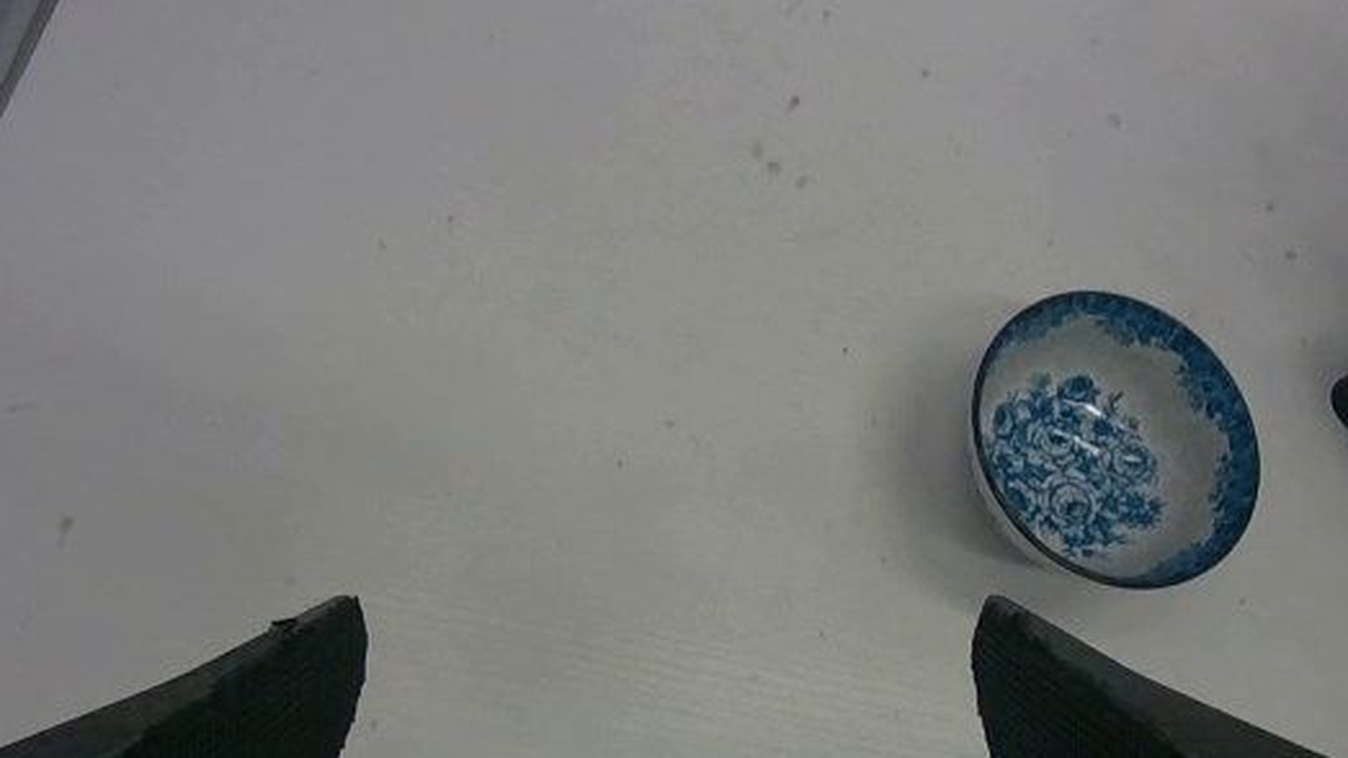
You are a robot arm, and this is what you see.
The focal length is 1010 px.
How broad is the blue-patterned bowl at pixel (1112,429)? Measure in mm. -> About 114 mm.
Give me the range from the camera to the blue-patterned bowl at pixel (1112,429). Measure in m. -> About 0.421 m.
